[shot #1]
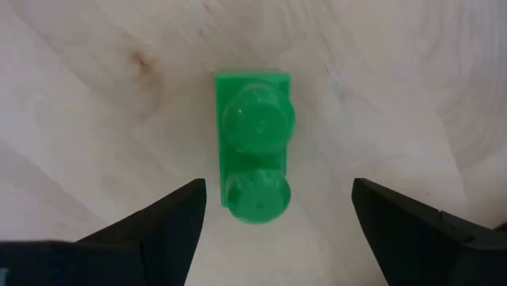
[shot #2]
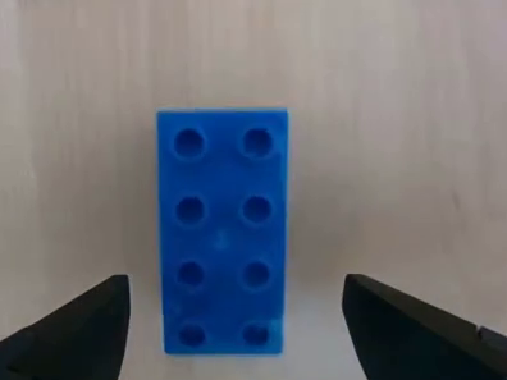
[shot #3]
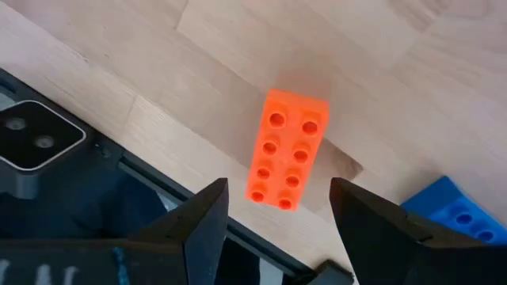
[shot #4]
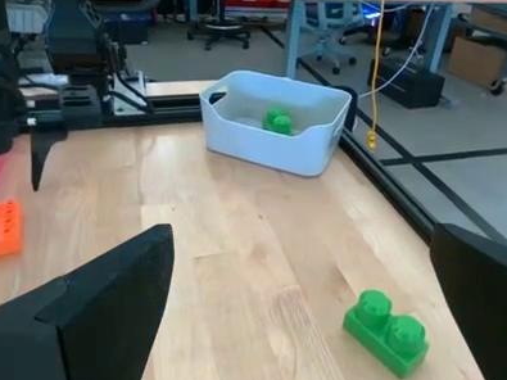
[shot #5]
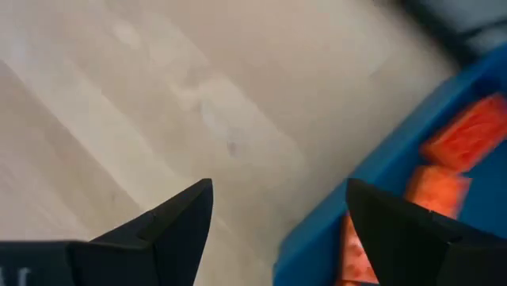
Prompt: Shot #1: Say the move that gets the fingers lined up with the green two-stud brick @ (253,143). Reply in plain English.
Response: Move 1.1 centimetres left and 2.3 centimetres up.

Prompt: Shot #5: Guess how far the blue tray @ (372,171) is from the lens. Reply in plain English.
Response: The depth is 17.3 centimetres.

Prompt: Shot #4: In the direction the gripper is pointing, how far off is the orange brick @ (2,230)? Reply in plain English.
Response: That'd be 26.0 centimetres.

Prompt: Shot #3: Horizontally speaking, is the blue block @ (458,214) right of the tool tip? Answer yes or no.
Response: Yes

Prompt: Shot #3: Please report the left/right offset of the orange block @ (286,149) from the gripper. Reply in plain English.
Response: Should be 0.6 centimetres right.

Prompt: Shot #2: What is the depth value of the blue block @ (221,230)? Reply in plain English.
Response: Depth: 10.7 centimetres.

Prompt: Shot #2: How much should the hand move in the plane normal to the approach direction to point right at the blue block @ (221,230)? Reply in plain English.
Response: Needs 0.4 centimetres left and 1.5 centimetres up to point at the blue block @ (221,230).

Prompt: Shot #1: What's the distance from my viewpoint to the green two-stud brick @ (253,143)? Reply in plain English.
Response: Looks like 9.4 centimetres.

